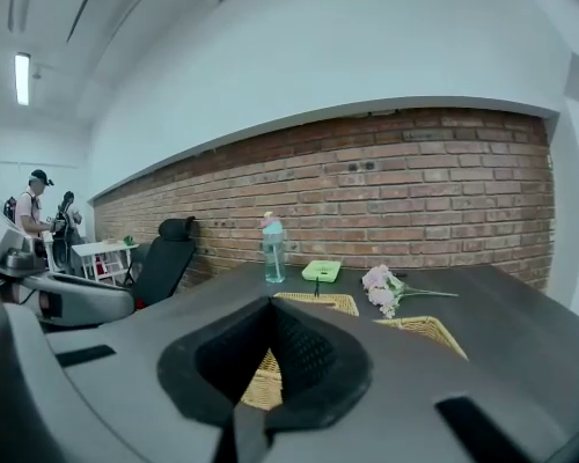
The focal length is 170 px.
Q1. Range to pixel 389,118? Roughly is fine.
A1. I'd estimate 61 cm.

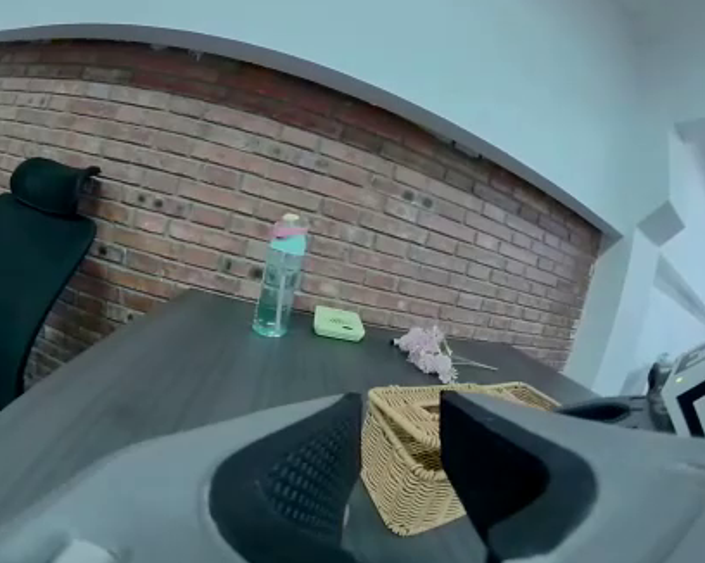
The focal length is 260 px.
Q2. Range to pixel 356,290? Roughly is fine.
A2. I'd estimate 83 cm.

